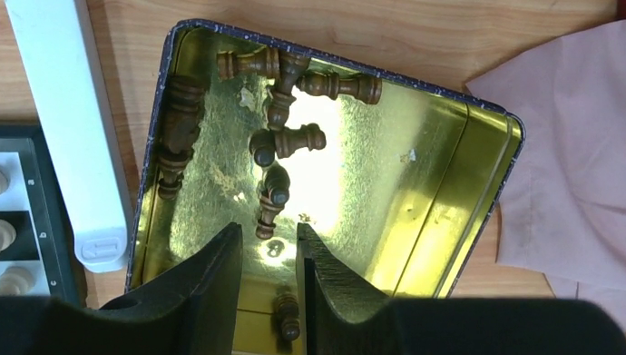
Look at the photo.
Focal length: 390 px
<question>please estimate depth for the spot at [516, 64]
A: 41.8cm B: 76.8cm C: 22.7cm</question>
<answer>C</answer>
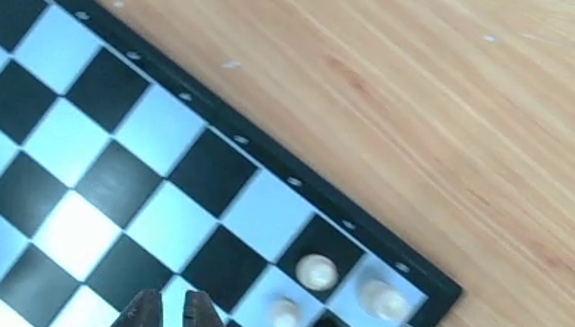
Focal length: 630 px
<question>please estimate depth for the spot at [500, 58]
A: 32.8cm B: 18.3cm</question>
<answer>A</answer>
